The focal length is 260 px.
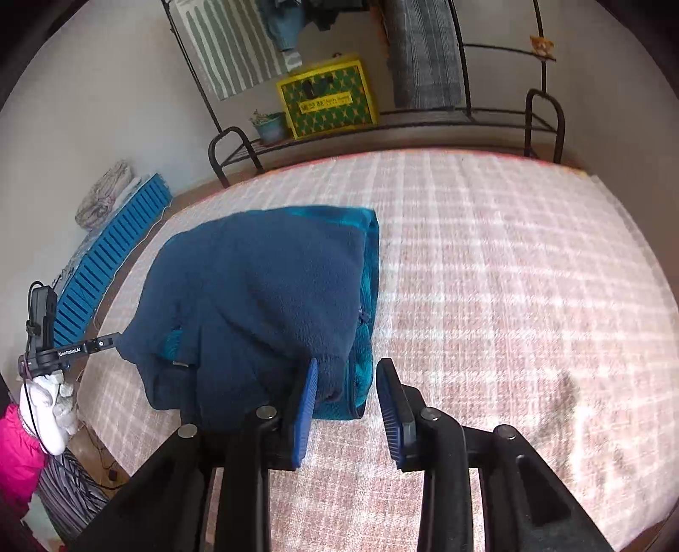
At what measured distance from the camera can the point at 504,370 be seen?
0.17m

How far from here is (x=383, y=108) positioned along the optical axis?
3.120ft

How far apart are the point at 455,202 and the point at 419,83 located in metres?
0.57

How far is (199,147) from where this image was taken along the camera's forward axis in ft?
4.62

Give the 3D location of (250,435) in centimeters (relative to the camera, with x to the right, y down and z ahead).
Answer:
(-2.7, 4.2, 6.4)

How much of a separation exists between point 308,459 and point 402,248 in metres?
0.23

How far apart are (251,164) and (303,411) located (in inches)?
68.62

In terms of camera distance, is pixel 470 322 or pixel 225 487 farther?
pixel 470 322

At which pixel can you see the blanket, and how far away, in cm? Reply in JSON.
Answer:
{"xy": [509, 276], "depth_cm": 22.5}

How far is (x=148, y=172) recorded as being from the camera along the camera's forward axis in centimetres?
157.2

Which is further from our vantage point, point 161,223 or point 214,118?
point 161,223

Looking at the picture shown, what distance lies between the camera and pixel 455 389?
180 mm

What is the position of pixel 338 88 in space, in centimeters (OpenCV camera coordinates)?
(-1.5, -71.5, 70.1)

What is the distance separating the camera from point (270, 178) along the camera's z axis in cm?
51.9

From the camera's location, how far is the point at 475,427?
0.517 ft

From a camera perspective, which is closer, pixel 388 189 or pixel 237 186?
pixel 388 189

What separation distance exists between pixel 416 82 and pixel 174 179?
76.26 inches

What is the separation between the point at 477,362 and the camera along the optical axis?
187 millimetres

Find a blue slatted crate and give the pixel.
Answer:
(114, 263)
